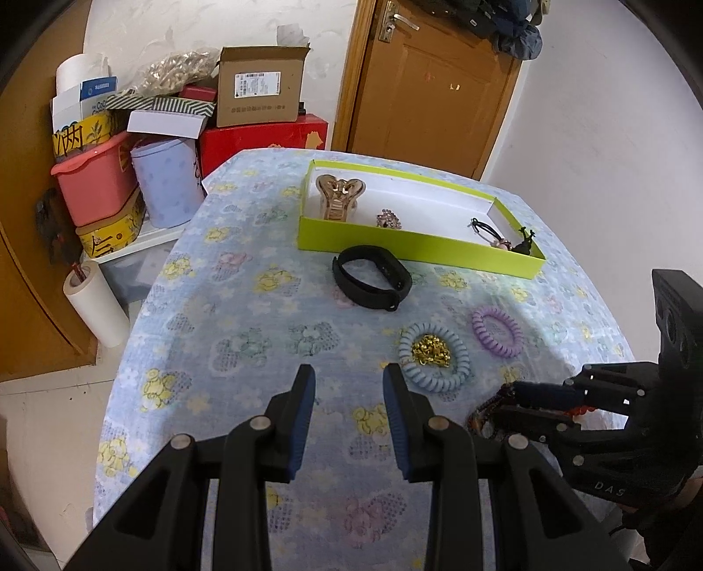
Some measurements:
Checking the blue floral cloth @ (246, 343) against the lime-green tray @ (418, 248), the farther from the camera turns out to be the lime-green tray.
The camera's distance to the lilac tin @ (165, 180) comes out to 21.2 in.
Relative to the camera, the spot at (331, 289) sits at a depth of 8.2 in.
